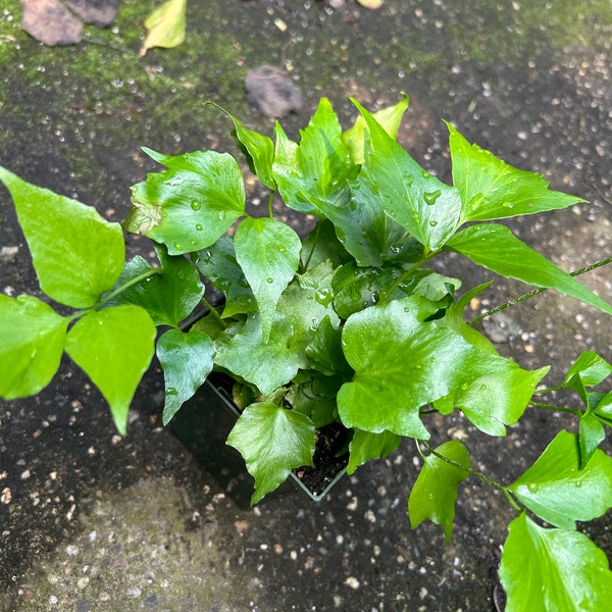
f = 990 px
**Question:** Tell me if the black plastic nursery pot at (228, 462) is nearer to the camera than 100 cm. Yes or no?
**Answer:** Yes

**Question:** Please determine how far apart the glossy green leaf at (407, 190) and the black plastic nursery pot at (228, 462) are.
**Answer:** 22.9 cm

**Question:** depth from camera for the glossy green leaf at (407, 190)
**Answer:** 45.3 cm

